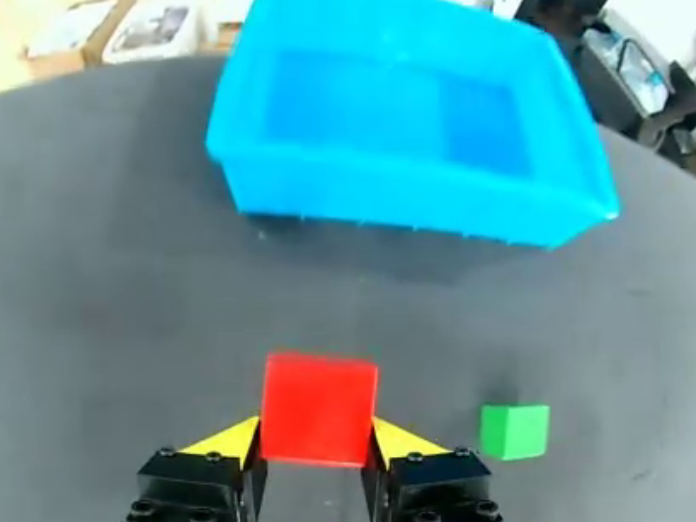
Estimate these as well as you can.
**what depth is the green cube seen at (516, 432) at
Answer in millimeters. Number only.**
164

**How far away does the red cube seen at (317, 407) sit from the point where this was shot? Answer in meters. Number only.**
0.100

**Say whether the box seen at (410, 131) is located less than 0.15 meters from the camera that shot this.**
no

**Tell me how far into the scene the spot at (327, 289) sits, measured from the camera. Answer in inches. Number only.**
8.0

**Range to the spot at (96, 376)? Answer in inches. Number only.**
6.5

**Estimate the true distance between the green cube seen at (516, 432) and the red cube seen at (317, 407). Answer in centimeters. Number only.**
13.0

